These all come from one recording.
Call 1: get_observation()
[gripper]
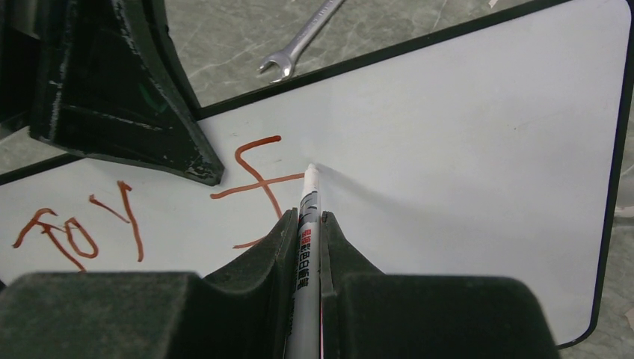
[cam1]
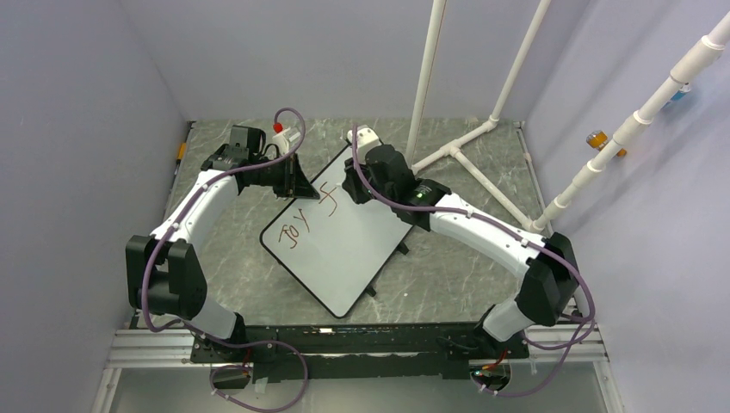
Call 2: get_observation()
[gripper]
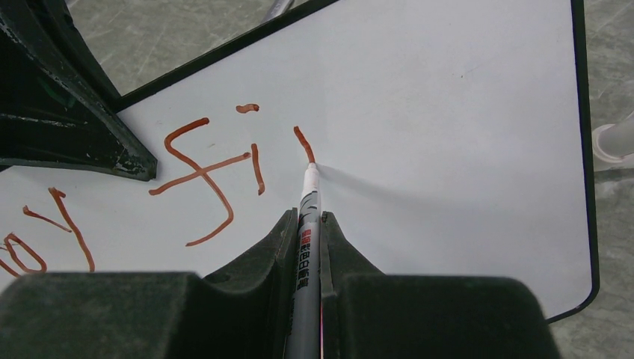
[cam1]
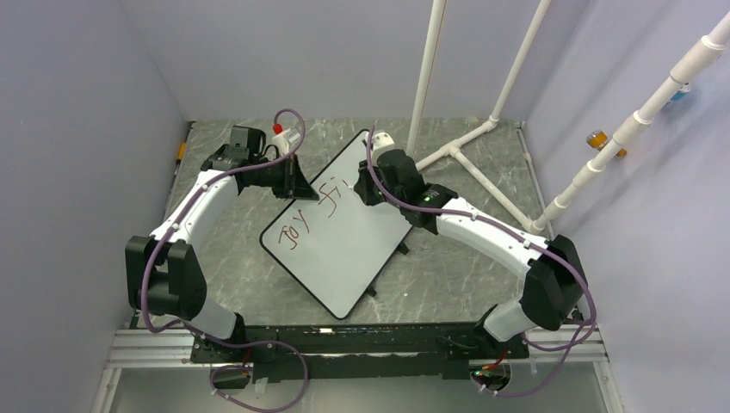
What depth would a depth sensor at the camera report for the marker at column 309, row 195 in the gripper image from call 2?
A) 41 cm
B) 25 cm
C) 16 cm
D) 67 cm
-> C)
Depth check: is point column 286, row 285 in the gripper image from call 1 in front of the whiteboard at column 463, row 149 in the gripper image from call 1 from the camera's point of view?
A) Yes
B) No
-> A)
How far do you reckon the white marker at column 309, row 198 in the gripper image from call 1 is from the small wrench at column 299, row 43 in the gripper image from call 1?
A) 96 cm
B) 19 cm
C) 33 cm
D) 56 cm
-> C)
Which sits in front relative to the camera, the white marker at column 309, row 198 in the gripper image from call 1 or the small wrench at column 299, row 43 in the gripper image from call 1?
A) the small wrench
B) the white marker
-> B)
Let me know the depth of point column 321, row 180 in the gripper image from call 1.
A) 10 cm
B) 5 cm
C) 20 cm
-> C)
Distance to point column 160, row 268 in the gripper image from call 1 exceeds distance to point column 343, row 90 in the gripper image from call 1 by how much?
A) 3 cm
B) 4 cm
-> B)
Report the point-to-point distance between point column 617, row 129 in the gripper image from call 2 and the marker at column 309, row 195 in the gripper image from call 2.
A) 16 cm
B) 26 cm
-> B)
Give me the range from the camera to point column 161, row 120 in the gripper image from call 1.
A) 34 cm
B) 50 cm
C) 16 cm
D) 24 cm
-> C)
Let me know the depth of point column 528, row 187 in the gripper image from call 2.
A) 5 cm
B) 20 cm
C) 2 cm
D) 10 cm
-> B)
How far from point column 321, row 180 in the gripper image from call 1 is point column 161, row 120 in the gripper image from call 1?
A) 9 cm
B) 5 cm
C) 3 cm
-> A)
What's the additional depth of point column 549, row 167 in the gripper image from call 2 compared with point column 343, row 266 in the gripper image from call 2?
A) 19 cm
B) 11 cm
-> B)
